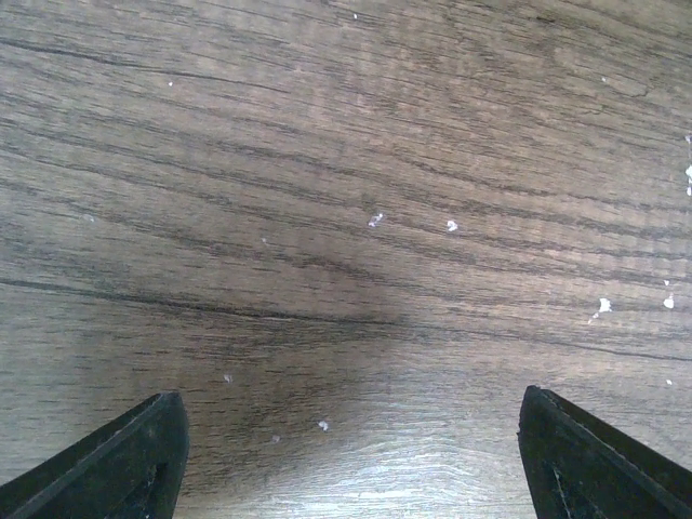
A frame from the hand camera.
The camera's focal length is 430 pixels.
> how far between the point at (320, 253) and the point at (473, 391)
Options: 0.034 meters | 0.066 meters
0.066 meters
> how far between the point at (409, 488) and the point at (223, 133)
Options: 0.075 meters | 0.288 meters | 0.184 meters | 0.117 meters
0.117 meters
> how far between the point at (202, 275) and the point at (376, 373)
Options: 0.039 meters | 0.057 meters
0.057 meters
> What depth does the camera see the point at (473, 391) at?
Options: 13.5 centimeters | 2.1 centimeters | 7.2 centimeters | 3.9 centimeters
13.5 centimeters
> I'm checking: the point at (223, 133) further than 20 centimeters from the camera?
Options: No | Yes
No
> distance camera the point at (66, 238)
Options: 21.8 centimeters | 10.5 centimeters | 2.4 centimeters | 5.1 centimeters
10.5 centimeters
